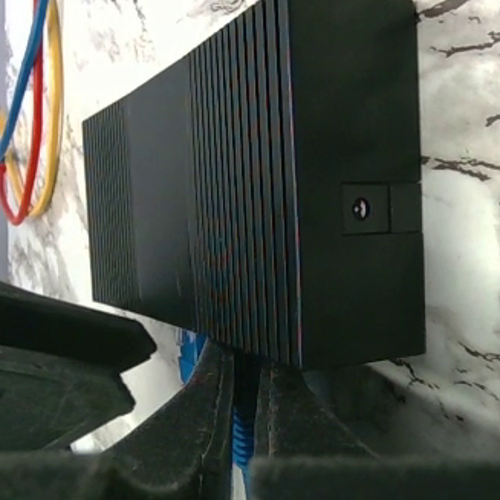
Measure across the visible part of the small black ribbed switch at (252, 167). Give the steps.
Actual size ≈ 6.4 cm
Opposite edges: (247, 9), (259, 358)
Size in the image = √((259 - 247)² + (358 - 9)²) = 349 px
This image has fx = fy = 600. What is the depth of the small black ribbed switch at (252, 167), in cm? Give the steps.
Depth = focal length · actual size / size in the image = 600 · 6.4 / 349 = 11.0 cm
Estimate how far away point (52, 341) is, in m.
0.20
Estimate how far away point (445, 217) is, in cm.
10.8
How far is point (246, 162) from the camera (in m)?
0.11
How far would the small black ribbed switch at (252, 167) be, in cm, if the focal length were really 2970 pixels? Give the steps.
Depth = focal length · actual size / size in the image = 2970 · 6.4 / 349 = 54.5 cm
